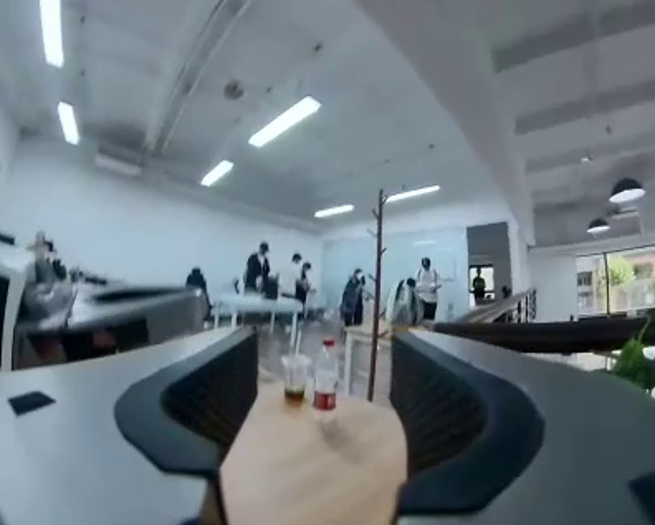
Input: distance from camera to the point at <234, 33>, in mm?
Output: 2061 mm.
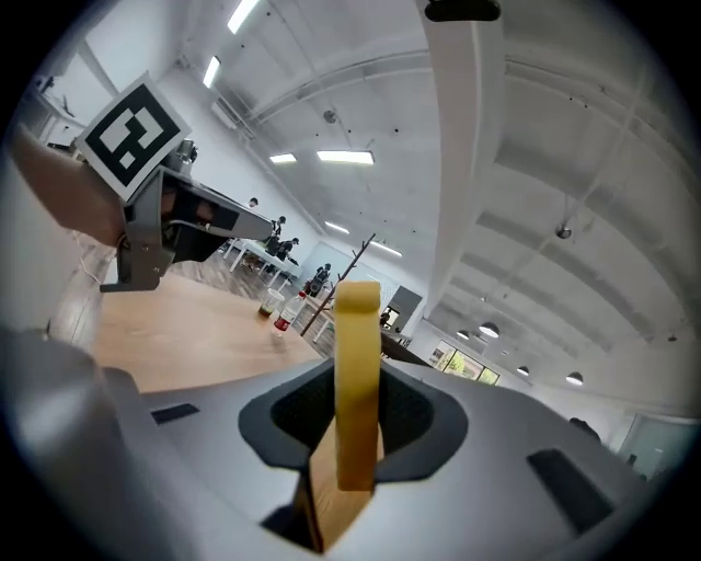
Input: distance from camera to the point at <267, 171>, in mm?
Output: 4735 mm.
